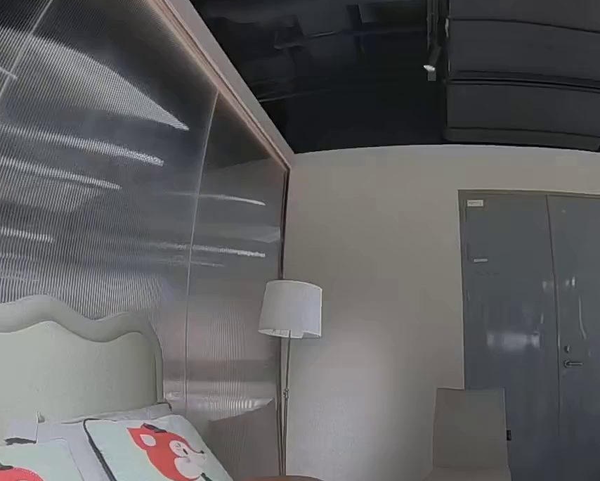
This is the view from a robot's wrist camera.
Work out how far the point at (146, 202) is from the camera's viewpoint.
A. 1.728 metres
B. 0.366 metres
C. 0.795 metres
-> A. 1.728 metres
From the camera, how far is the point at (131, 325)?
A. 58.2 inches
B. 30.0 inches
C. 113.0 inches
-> A. 58.2 inches
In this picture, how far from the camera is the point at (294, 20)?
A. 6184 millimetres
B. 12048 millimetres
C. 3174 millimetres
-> C. 3174 millimetres
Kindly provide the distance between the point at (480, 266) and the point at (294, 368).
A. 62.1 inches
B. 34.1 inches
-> A. 62.1 inches
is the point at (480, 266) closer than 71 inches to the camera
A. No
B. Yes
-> A. No
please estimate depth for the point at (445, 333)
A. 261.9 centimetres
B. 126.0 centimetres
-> A. 261.9 centimetres
